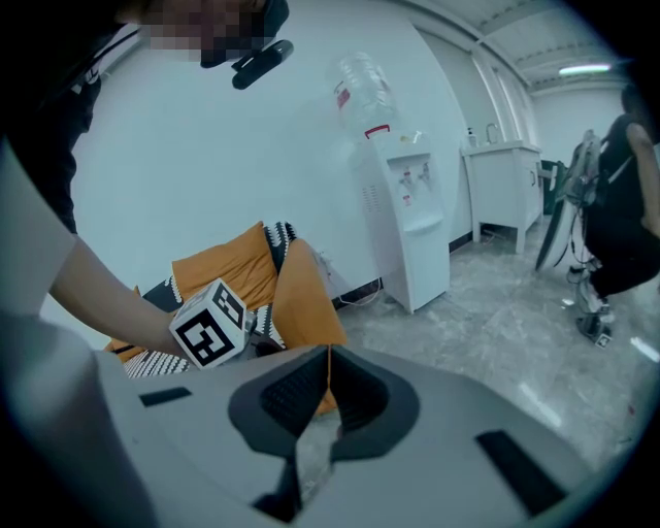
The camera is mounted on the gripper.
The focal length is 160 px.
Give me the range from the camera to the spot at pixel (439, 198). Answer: 57.6 centimetres.
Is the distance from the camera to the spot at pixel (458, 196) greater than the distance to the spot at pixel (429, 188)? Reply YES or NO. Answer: YES.
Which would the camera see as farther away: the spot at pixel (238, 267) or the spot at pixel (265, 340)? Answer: The spot at pixel (238, 267).
